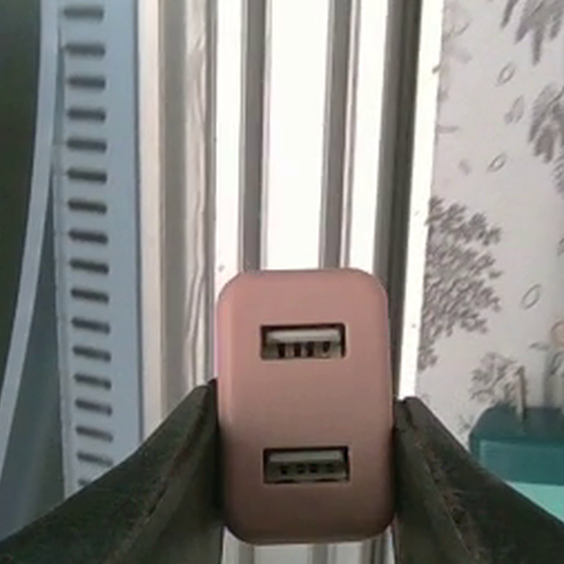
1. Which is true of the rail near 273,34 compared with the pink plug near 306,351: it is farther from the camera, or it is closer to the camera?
farther
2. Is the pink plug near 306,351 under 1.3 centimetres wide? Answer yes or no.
no
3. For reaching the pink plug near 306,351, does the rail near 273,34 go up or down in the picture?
down
